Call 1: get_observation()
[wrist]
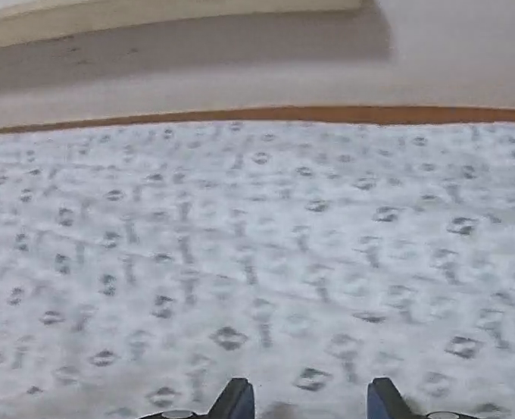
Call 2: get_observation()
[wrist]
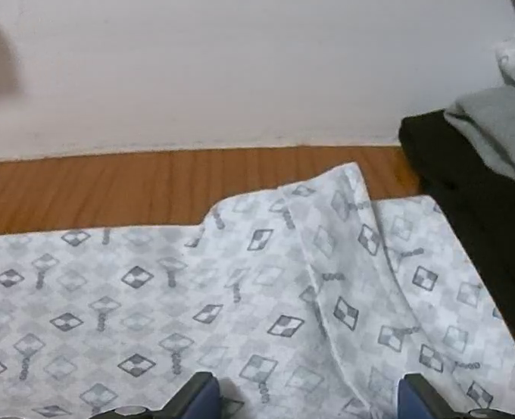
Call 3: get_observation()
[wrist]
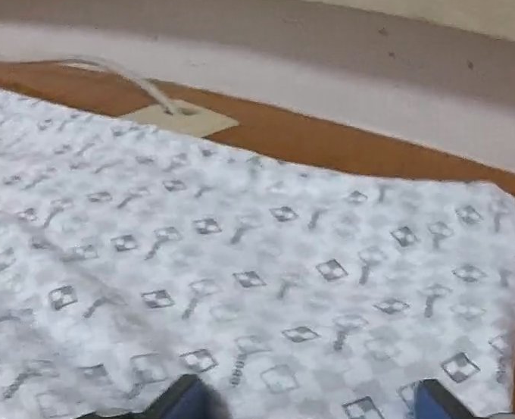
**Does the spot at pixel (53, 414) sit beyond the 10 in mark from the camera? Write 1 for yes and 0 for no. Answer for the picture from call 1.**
0

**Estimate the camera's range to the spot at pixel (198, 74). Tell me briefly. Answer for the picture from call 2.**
Somewhere near 11.7 in.

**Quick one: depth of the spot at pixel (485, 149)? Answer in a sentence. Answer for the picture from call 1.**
Its depth is about 13.2 in.

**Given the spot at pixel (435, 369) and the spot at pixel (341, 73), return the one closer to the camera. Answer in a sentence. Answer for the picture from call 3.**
It's the spot at pixel (435, 369).

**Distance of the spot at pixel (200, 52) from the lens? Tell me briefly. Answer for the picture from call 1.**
Maybe 18.1 in.

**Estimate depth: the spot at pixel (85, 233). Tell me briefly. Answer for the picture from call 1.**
Looks like 11.1 in.

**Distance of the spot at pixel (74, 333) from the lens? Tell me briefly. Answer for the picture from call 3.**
7.1 in from the camera.

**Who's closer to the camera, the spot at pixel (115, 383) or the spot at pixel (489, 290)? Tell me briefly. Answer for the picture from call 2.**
Looks like the spot at pixel (115, 383).

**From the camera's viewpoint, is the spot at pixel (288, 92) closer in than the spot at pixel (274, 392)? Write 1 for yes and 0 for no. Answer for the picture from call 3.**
0

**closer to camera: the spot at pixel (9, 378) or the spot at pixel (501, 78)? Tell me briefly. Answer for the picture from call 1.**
the spot at pixel (9, 378)

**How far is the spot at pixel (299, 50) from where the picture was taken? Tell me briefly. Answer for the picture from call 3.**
About 14.4 in from the camera.

